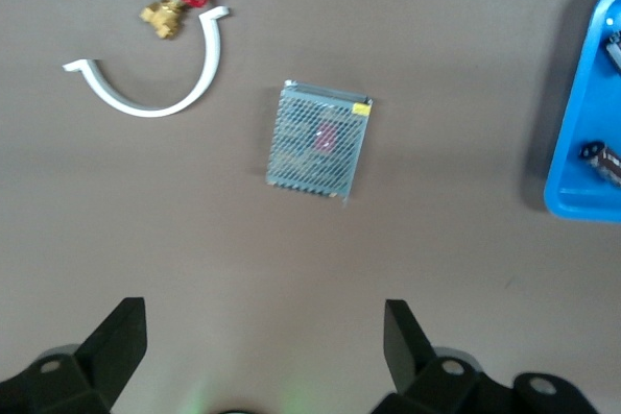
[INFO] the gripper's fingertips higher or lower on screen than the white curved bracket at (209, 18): lower
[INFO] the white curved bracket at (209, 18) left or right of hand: left
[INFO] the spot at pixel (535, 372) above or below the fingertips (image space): below
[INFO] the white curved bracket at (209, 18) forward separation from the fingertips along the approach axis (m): 0.290
